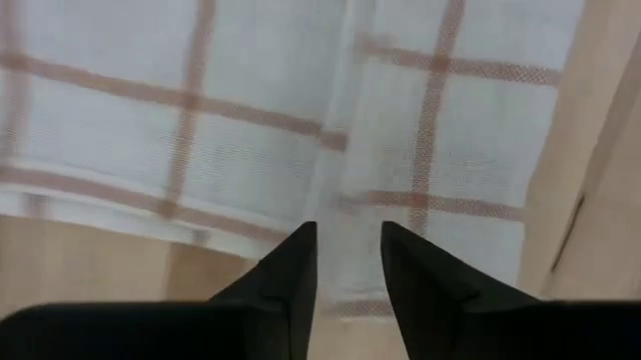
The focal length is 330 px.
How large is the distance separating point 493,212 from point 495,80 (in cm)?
6.0

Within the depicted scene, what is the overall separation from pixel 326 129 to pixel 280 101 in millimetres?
23

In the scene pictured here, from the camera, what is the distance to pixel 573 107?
0.15 metres

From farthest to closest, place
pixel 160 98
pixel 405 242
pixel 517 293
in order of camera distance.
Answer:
pixel 160 98
pixel 405 242
pixel 517 293

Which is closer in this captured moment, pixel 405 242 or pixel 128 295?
pixel 405 242

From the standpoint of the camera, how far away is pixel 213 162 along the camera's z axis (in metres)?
0.14

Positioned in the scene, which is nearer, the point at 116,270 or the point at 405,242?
the point at 405,242

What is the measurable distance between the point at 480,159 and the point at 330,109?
0.07m

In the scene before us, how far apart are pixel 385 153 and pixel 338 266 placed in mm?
56

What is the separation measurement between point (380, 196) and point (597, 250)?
12.0 cm

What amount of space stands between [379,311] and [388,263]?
71 millimetres

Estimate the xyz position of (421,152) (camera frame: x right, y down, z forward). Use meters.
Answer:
(0.043, -0.014, 0.144)

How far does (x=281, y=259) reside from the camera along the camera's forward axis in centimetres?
7.6

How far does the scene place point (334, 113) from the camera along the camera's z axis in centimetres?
14.2

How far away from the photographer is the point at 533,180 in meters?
0.15

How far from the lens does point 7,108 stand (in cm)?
13.2

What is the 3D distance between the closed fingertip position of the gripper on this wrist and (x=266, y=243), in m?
0.06

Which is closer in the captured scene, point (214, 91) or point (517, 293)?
point (517, 293)

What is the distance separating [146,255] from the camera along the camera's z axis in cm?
14.8

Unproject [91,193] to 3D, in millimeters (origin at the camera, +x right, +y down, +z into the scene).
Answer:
(-102, 4, 141)

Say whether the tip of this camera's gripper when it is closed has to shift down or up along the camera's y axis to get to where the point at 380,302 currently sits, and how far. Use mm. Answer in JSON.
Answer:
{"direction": "down", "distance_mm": 38}

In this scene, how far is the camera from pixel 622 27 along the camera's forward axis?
0.14 m

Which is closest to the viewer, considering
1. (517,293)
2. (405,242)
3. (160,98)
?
(517,293)

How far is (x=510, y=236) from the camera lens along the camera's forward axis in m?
0.16

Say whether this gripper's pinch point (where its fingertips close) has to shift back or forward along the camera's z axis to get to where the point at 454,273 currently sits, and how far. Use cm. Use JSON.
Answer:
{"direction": "back", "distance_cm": 4.0}

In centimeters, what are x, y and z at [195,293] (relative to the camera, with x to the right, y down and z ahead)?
(-6.0, 5.2, 15.3)

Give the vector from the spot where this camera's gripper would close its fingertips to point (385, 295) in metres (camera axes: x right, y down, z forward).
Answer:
(0.020, 0.035, 0.046)
